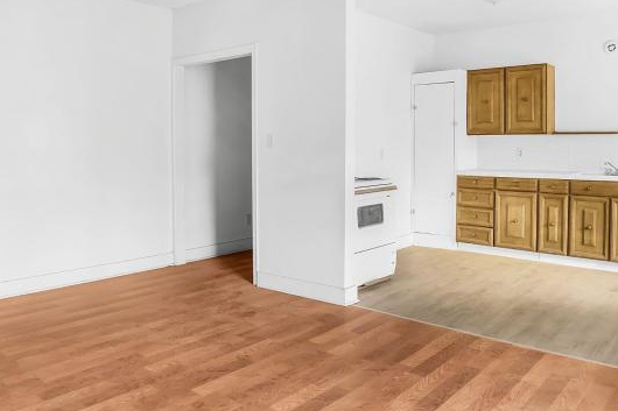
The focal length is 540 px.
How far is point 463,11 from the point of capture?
5520 mm

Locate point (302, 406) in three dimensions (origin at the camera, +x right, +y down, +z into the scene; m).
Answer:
(-0.03, 0.95, 2.71)

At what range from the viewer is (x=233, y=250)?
6333 mm

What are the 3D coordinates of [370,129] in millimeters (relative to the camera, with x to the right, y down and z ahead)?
(685, -855, 5970)

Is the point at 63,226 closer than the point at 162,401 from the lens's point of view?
No

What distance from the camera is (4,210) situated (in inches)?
178

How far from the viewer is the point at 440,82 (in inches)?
248

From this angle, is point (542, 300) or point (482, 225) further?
point (482, 225)

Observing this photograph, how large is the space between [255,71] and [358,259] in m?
1.84

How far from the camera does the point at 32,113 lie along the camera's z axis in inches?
182

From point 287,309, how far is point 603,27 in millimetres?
4500

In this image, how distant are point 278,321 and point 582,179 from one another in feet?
11.3

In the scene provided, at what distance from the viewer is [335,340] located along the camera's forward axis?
11.6 feet

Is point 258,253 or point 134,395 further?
point 258,253

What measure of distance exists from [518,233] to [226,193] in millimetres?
3204

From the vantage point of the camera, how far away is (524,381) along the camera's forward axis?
9.66ft

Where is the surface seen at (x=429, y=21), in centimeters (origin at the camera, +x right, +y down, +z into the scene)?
(139, -213, 603)

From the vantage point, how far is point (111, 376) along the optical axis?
10.1ft

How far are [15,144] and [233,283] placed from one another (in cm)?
217

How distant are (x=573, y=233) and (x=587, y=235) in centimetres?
13

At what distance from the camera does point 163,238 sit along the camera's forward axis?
5662 millimetres

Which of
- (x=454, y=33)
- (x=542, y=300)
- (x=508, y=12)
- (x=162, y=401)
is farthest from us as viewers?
(x=454, y=33)

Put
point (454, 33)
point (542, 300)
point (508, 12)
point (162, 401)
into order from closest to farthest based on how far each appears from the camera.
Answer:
point (162, 401), point (542, 300), point (508, 12), point (454, 33)
